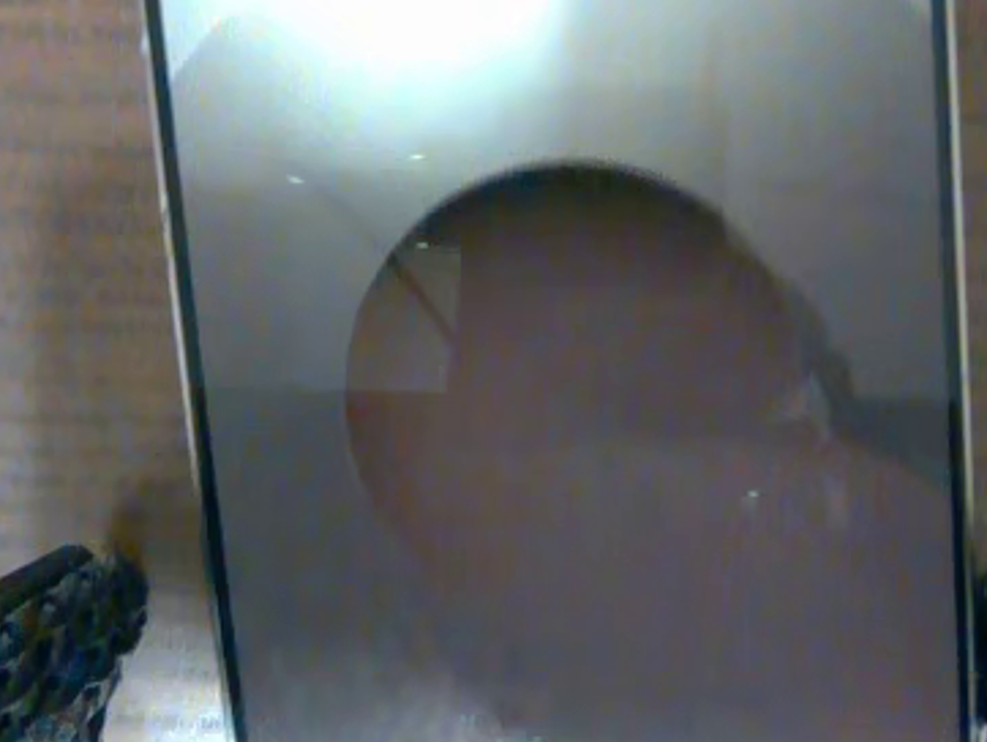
forward distance from the gripper tips along the tool axis to the phone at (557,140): 0.014 m.
the phone lateral position vs fingertips: 0.001 m to the right.
